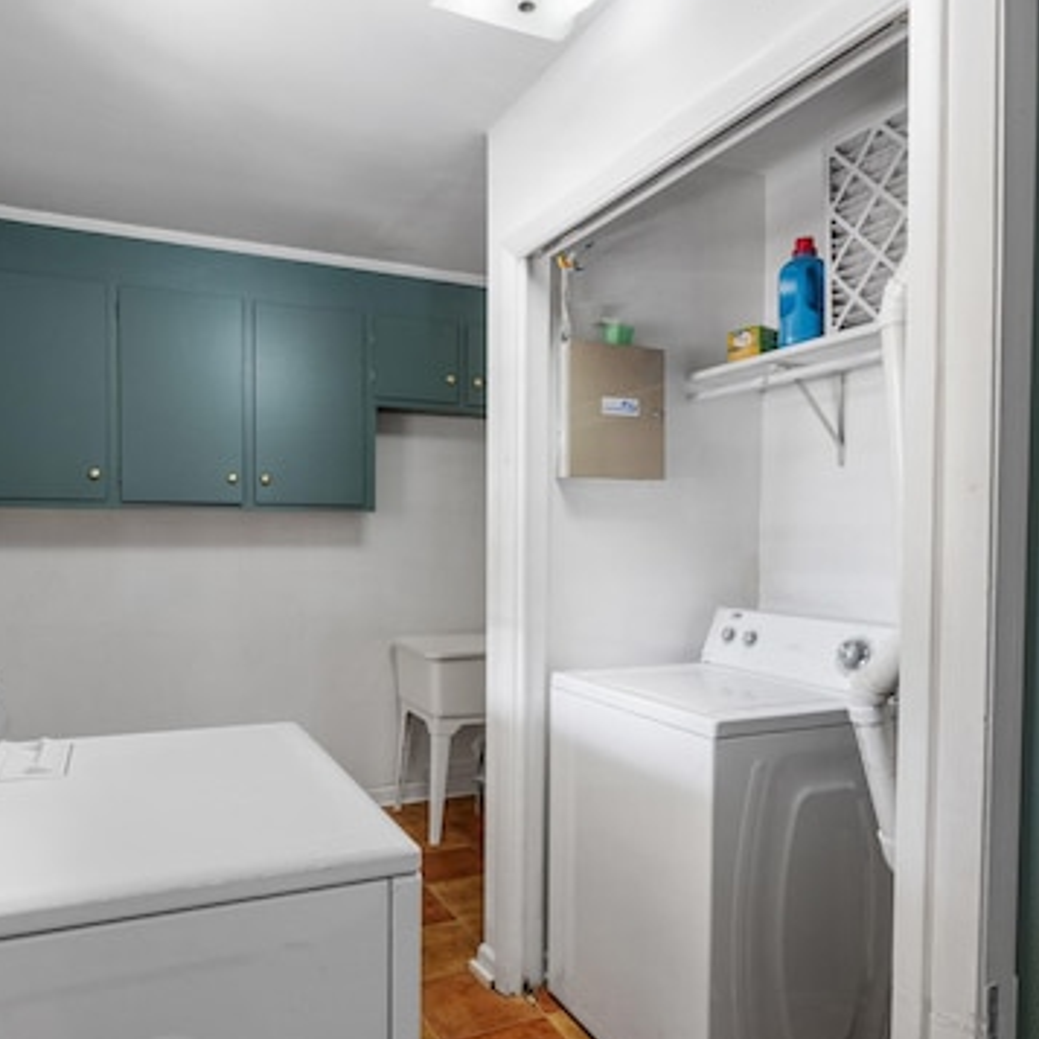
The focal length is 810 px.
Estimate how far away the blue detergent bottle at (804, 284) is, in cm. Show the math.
Edges: (801, 236), (801, 343)
Actual span ≈ 26.4 cm
Span in the image = 343 - 236 = 107 px
Depth = focal length * actual span / span in the image = 810 * 26.4 / 107 = 199.9 cm
